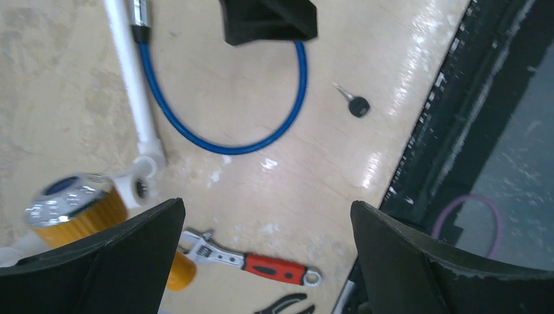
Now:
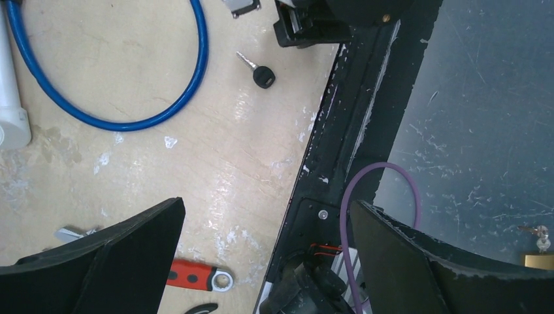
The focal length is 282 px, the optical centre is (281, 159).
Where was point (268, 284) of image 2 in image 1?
[350, 283]
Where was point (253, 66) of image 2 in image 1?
[349, 96]
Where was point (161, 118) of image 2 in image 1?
[263, 143]
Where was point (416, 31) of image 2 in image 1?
[524, 59]
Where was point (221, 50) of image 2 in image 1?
[319, 81]
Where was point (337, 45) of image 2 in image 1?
[434, 74]
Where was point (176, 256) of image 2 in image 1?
[273, 257]
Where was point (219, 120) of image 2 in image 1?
[315, 145]
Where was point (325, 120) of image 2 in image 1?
[415, 148]
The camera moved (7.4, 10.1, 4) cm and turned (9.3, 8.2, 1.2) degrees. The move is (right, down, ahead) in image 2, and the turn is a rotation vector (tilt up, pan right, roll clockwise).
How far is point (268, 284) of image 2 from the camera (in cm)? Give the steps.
Same point in image 1: (350, 283)
Lens distortion: small
With the camera's turn undone = (350, 283) rotated by (-9.3, -8.2, -1.2) degrees = (316, 337)
Disparity in y = 337 - 284 = 53 px
Pixels from centre = 337 - 159 = 178 px
Depth = (focal length * move down - pixels from centre * move ahead) / disparity = (282 * 10.1 - 178 * 4) / 53 = (2848.2 - 712) / 53 = 2136.2 / 53 = 40.3 cm
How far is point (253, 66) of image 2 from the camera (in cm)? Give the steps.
Same point in image 1: (349, 96)
Lens distortion: small
With the camera's turn undone = (349, 96) rotated by (-9.3, -8.2, -1.2) degrees = (306, 143)
Disparity in y = 143 - 66 = 77 px
Pixels from centre = 143 - 159 = -16 px
Depth = (focal length * move down - pixels from centre * move ahead) / disparity = (282 * 10.1 - (-16) * 4) / 77 = (2848.2 - (-64)) / 77 = 2912.2 / 77 = 37.8 cm
